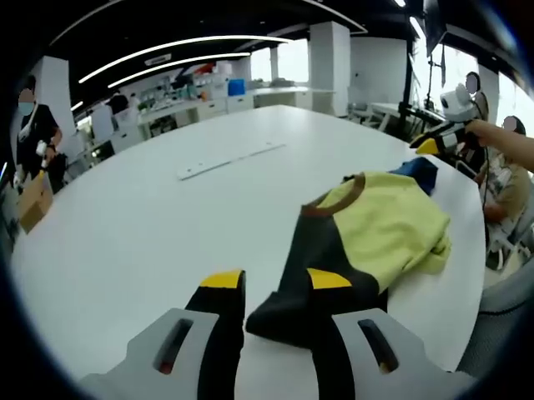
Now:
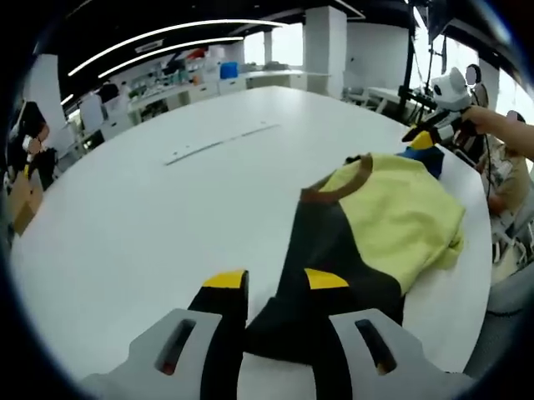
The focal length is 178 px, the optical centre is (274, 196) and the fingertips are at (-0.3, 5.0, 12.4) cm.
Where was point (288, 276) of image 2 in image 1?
[289, 275]
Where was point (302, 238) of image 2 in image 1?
[300, 246]
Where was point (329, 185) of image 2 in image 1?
[326, 202]
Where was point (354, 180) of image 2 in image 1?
[347, 197]
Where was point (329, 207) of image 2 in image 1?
[324, 220]
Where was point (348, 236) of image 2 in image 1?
[338, 244]
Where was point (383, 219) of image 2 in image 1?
[370, 229]
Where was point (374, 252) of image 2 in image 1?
[360, 256]
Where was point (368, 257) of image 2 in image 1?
[355, 260]
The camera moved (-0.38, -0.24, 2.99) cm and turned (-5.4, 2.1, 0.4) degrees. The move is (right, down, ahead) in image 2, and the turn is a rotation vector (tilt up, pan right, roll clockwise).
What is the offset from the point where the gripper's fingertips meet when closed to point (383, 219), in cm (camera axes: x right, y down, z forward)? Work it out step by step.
In image 1: (370, 229)
Lens distortion: too large to triangulate
Estimated depth ~ 15.7 cm
Right of the camera ~ 11.2 cm
Down from the camera ~ 2.4 cm
From the fingertips = (right, down, depth) - fingertips = (11.2, 2.4, 15.7) - (-0.3, 5.0, 12.4) = (11.5, -2.6, 3.3) cm
If I closed now, would that point be between the fingertips? no
